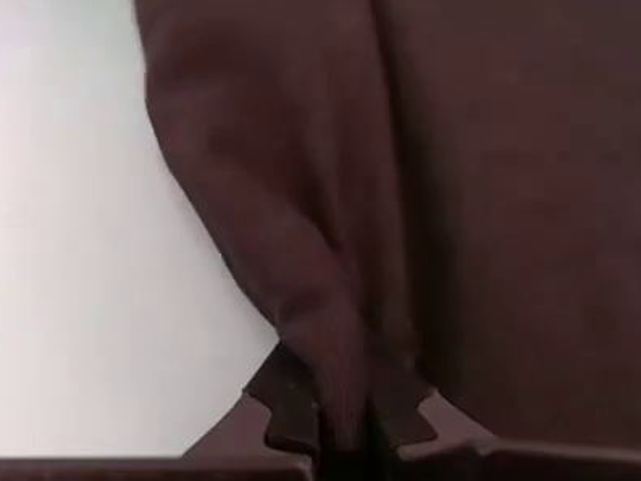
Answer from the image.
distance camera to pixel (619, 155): 125 mm
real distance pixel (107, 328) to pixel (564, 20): 133 mm
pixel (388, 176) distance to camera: 120 mm
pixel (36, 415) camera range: 121 mm
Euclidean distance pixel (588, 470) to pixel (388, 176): 89 mm
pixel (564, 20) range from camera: 131 mm
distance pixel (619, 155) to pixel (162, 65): 107 mm
